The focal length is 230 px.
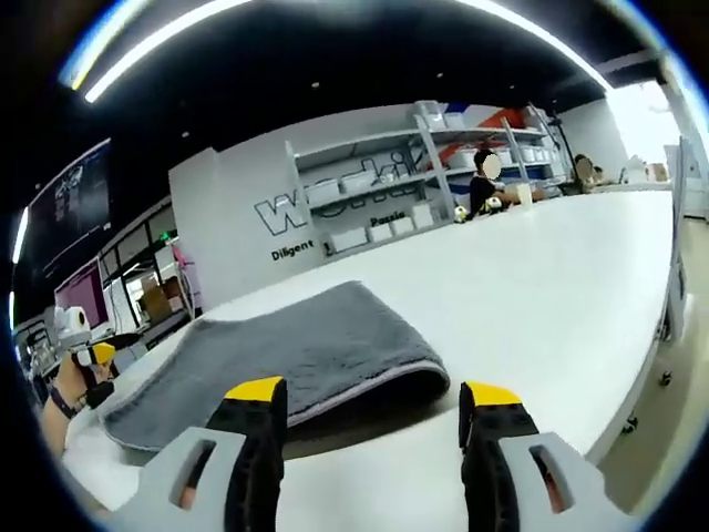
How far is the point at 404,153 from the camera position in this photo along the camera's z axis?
111.71 inches

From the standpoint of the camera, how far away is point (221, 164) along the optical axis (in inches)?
88.54

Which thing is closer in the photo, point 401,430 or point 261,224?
point 401,430

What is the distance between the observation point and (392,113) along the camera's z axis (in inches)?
110.32

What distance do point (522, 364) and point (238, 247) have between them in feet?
9.51

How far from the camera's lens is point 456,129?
92.91 inches

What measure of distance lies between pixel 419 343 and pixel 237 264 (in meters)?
2.80

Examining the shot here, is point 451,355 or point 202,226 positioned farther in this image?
point 202,226

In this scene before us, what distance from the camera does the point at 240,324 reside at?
1.152 feet

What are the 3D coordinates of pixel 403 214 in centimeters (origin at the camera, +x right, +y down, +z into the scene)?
(44.6, -80.4, 296.1)

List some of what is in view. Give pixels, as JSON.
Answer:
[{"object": "long white table", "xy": [577, 276]}]

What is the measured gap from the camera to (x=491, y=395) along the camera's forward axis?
0.07m

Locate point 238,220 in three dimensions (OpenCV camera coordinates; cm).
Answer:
(-155.5, -67.2, 243.2)

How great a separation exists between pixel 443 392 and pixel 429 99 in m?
4.02

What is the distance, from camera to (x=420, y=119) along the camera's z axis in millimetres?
2152

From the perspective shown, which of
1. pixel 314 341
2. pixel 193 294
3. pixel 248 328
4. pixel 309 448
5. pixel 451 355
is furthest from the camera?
pixel 193 294

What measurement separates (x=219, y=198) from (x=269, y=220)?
27.63 inches

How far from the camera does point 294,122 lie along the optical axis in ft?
8.11
